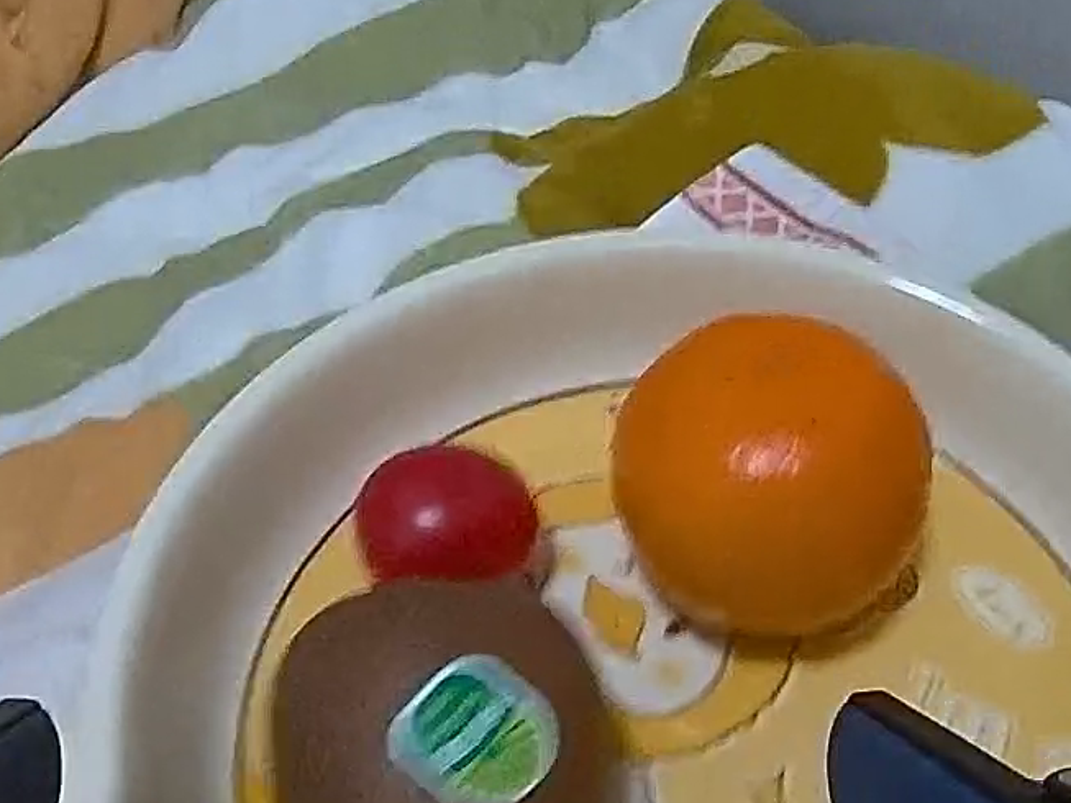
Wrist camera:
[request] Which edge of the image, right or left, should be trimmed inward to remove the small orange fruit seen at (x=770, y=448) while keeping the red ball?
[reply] right
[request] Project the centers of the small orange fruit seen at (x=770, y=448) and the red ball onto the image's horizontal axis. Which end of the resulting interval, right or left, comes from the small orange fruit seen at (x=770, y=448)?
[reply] right
